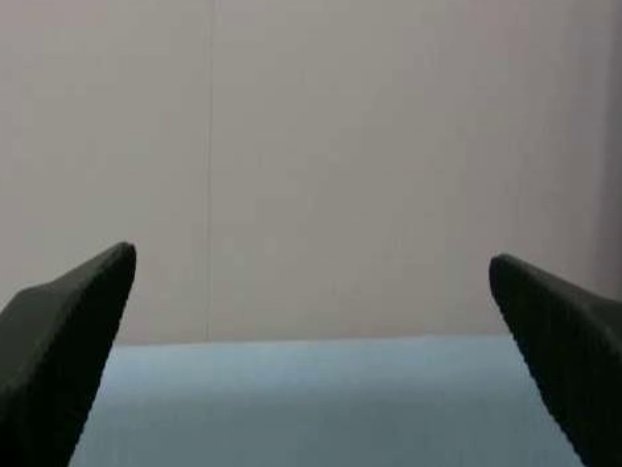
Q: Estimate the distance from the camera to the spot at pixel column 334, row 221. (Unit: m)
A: 0.69 m
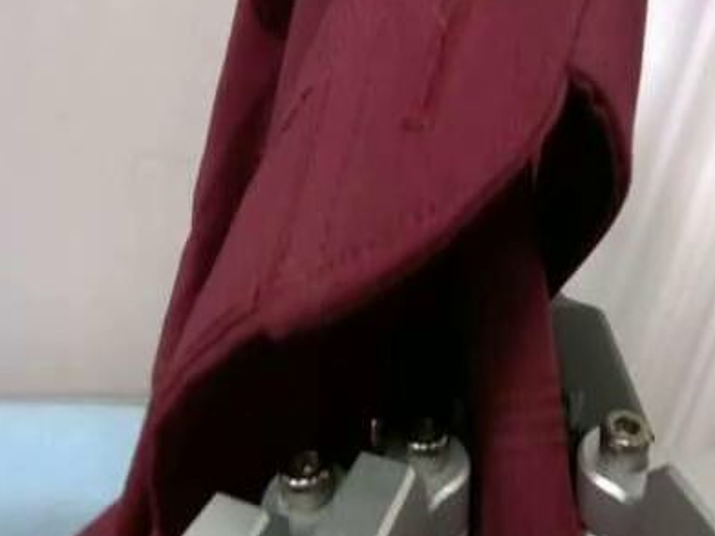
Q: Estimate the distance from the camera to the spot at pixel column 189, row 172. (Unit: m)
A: 0.62 m
